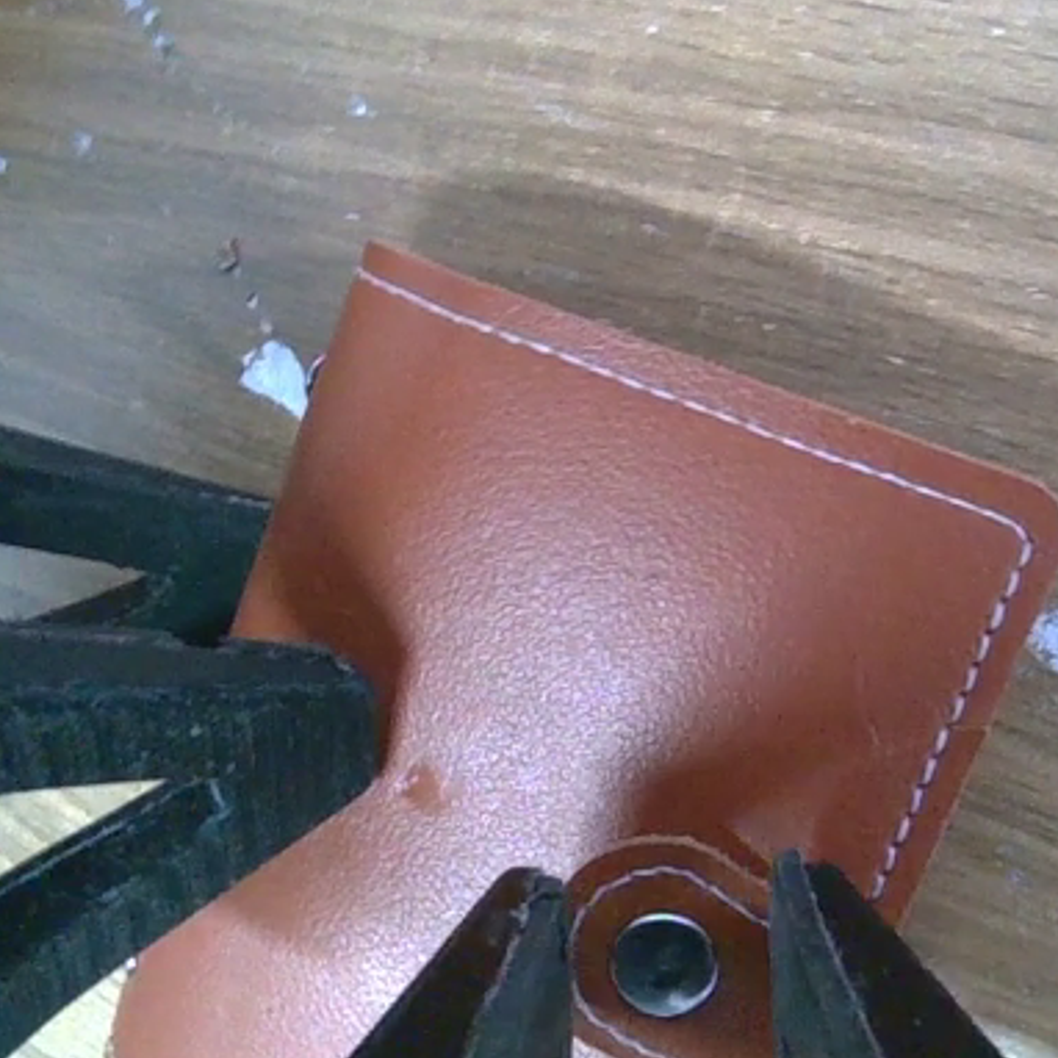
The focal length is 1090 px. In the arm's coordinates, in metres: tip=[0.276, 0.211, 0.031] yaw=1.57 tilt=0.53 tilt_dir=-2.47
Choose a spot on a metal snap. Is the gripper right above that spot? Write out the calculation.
Metal snap: pixel (666, 956)
Spot straight below the gripper: (671, 925)
Offset right in the picture ~ 0.001 m
Offset up in the picture ~ -0.001 m
Picture right, in the arm's axes = (cos(yaw), sin(yaw)) = (cos(1.57), sin(1.57)) = (0.001, 1.000)
Picture up, in the arm's axes = (-sin(yaw), cos(yaw)) = (-1.000, 0.001)
Move = offset right * picture right + offset up * picture up = 0.001 * (0.001, 1.000) + (-0.001) * (-1.000, 0.001) = (0.001, 0.001) m
New position = tip + move = (0.276, 0.211) + (0.001, 0.001) = (0.277, 0.212) m
Distance to move = sqrt(0.001**2 + 0.001**2) = 0.001 m
Lined up (within 0.02 m)? 0.001 < 0.02, so yes
